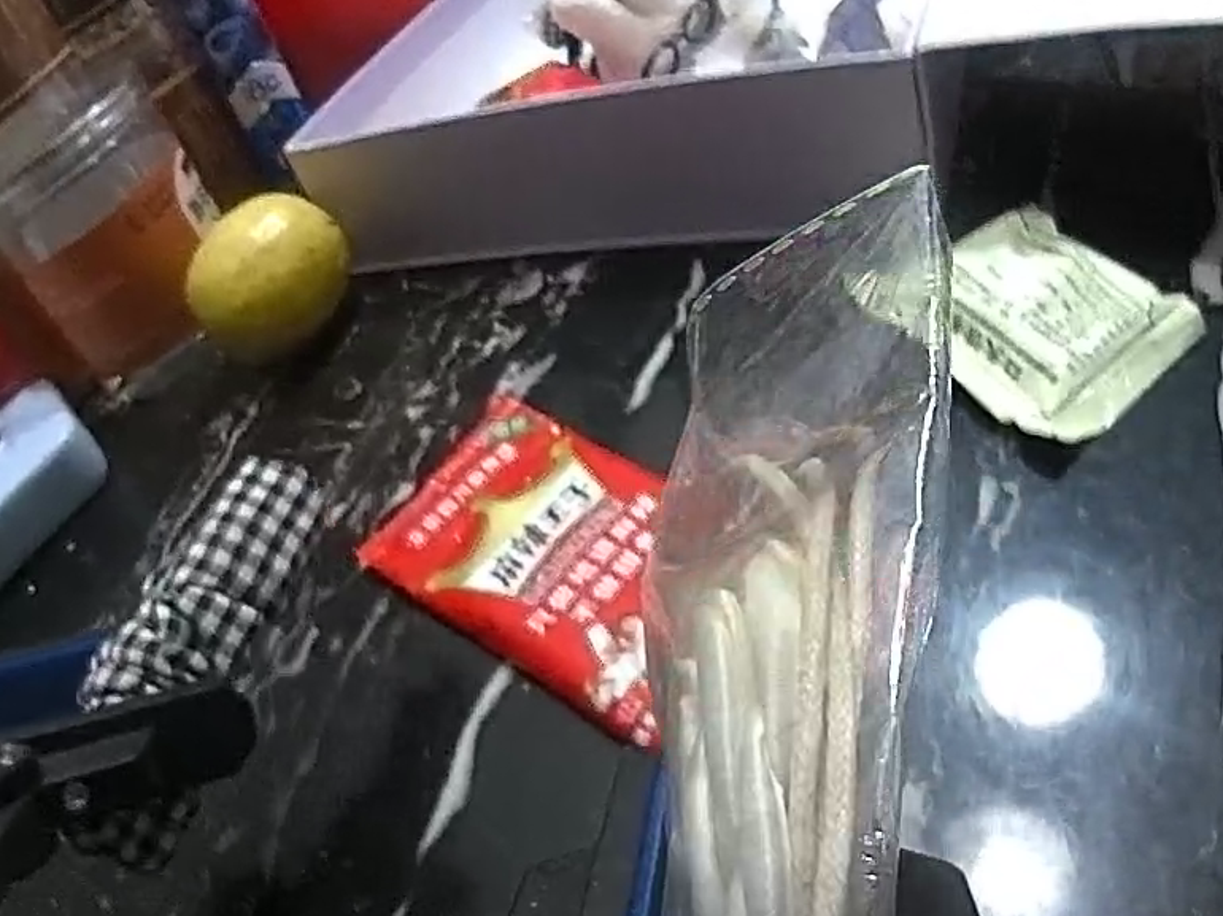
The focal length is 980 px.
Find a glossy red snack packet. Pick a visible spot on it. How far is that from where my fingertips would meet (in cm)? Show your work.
Where the fingertips would meet: pixel (751, 786), depth: about 12.9 cm
Glossy red snack packet: pixel (528, 542), depth: about 22.1 cm
Ahead = object depth - fingertip depth = 22.1 - 12.9 = 9.2 cm
Right of the fingertips: about -5.1 cm
Down from the fingertips: about -3.1 cm
Distance = sqrt(ahead^2 + right^2 + down^2) = sqrt(9.2^2 + (-5.1)^2 + (-3.1)^2) = 11.0 cm
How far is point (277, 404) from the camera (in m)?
0.303
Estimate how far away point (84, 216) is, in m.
0.276
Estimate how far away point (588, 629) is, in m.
0.201
